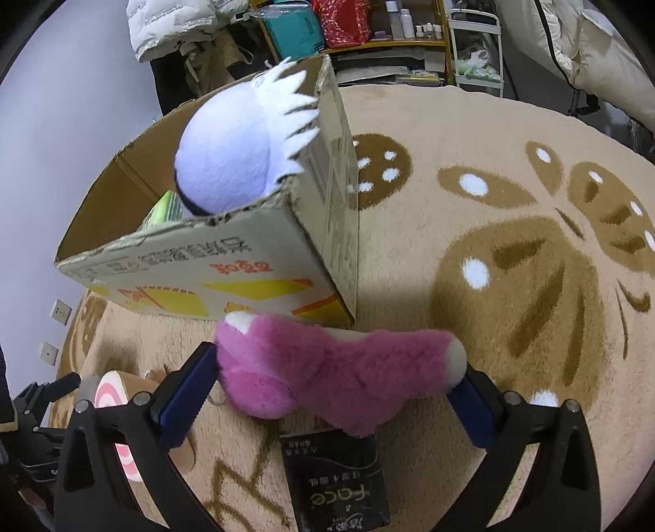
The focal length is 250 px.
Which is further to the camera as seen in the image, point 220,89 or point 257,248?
point 220,89

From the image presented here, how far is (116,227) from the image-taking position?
196 millimetres

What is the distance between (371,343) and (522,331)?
107 millimetres

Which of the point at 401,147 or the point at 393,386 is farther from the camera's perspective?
the point at 401,147

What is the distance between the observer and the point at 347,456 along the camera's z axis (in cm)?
9.7

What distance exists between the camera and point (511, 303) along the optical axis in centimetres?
12.8

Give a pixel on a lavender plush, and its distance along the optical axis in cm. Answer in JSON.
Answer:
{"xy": [225, 160], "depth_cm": 7.1}

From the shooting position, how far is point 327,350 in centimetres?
9.3

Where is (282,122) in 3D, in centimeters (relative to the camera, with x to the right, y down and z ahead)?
(-1.3, -4.5, 6.6)

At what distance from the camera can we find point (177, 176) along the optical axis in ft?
0.249

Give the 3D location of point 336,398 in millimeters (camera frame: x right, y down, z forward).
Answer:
(4, 50, 92)

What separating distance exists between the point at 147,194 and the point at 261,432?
280 mm

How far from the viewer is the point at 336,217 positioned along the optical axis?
11.2 centimetres

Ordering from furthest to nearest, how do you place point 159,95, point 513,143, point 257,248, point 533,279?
point 159,95 → point 513,143 → point 533,279 → point 257,248

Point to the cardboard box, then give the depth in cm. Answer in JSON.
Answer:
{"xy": [229, 269], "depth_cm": 9.3}

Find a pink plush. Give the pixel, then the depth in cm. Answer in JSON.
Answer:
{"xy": [327, 373], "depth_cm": 9.2}

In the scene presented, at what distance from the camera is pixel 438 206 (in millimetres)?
178

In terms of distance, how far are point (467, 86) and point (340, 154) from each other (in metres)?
0.961

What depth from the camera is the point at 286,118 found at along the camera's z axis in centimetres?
6.6

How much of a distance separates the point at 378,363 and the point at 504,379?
0.092 metres
